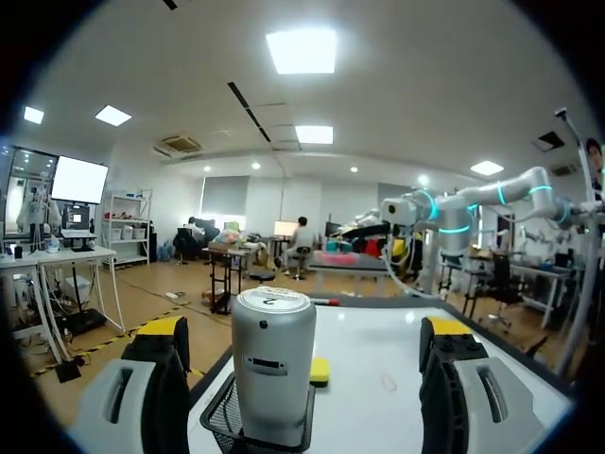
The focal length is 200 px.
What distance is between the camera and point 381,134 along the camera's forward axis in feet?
9.316

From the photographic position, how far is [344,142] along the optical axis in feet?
10.982

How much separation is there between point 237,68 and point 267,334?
7.791ft

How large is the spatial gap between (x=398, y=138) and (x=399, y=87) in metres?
1.333

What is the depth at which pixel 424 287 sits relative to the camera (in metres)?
2.032

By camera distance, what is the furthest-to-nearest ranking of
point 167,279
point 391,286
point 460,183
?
point 460,183, point 391,286, point 167,279

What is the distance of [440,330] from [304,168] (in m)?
4.803

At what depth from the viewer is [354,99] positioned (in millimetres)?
2039

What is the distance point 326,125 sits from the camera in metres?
2.777

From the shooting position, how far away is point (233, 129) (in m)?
2.896

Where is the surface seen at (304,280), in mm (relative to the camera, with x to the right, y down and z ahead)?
(-51, 974, 4138)

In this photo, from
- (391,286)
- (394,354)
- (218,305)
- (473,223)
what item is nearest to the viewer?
(394,354)

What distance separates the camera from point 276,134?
3195 millimetres

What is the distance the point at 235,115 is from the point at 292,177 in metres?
2.526

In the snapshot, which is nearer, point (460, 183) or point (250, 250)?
point (250, 250)

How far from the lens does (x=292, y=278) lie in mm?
4186

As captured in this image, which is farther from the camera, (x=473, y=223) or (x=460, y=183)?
(x=460, y=183)

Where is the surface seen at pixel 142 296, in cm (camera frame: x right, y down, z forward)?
(-217.3, 82.2, 187.2)

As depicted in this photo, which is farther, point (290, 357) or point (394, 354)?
point (394, 354)

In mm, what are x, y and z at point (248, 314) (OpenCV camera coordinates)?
(-29, 39, 89)

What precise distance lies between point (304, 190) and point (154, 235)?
3959mm

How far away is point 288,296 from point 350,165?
14.725 ft

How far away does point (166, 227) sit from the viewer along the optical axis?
14.049ft
